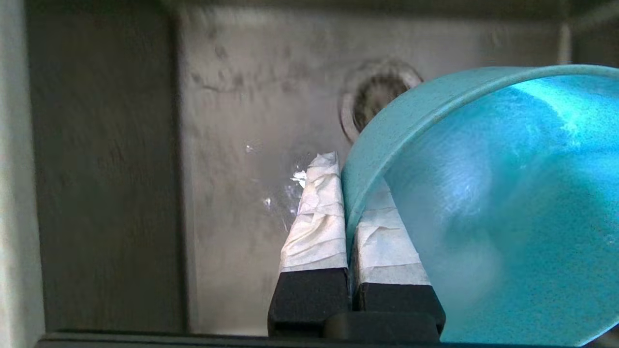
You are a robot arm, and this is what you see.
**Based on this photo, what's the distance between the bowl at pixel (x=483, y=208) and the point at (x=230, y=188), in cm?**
The distance of the bowl at pixel (x=483, y=208) from the point at (x=230, y=188) is about 26.3 cm.

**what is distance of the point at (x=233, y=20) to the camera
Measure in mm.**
The point at (x=233, y=20) lies at roughly 348 mm from the camera.

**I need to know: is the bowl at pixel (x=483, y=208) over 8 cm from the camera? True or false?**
True

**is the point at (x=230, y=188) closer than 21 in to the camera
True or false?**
True

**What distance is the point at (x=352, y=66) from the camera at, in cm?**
The point at (x=352, y=66) lies at roughly 37.3 cm from the camera.

